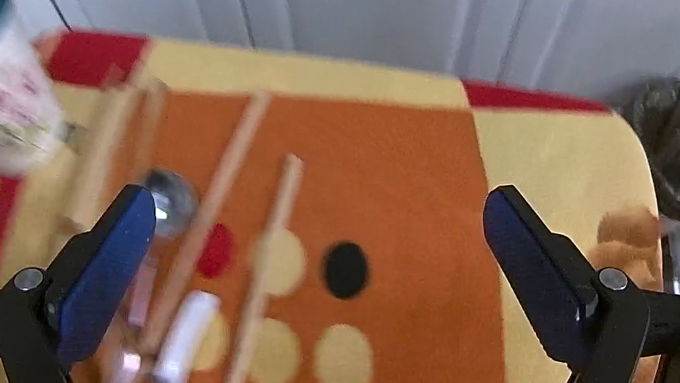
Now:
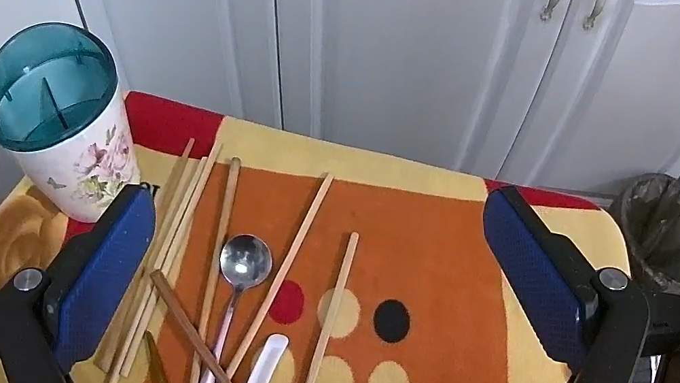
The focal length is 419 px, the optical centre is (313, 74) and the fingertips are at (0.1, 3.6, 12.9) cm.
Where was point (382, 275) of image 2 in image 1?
[331, 211]
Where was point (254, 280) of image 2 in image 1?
[176, 225]
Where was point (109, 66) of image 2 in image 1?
out of view
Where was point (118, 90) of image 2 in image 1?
[18, 23]
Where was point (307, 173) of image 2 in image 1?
[239, 91]
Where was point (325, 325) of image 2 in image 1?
[261, 278]
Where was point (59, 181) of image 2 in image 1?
out of view
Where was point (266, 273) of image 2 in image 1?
[190, 215]
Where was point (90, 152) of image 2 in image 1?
out of view
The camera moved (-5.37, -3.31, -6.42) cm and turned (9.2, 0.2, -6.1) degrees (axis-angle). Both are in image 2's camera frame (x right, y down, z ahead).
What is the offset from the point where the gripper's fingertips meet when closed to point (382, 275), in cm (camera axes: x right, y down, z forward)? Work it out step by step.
Match in image 1: (331, 211)
Lens distortion: too large to triangulate
Estimated depth ~ 29.3 cm
Right of the camera ~ 5.3 cm
Down from the camera ~ 15.4 cm
From the fingertips = (right, down, depth) - fingertips = (5.3, 15.4, 29.3) - (0.1, 3.6, 12.9) = (5.2, 11.8, 16.4) cm
Would the fingertips close on that exact spot? no
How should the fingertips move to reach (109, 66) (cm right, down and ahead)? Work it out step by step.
Match in image 1: out of view, so can't triangulate
Estimated depth ~ 30.2 cm
Right of the camera ~ -16.0 cm
Down from the camera ~ -0.7 cm
From the fingertips = (right, down, depth) - fingertips = (-16.0, -0.7, 30.2) - (0.1, 3.6, 12.9) = (-16.1, -4.3, 17.3) cm
Would the fingertips close on that exact spot? no
